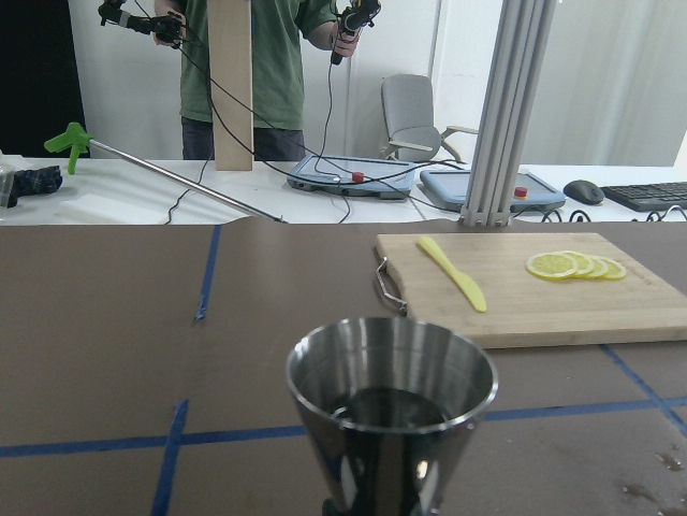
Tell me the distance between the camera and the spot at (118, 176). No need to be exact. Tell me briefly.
I'd estimate 47 in.
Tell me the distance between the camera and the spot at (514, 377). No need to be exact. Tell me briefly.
I'd estimate 18 in.
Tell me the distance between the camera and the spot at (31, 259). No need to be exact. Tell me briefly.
I'd estimate 23 in.
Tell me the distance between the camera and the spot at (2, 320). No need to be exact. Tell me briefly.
I'd estimate 19 in.
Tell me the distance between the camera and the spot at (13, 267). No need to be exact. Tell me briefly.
I'd estimate 23 in.
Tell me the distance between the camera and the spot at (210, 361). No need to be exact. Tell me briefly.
I'd estimate 17 in.
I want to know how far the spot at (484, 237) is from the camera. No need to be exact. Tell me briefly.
Looks like 27 in.
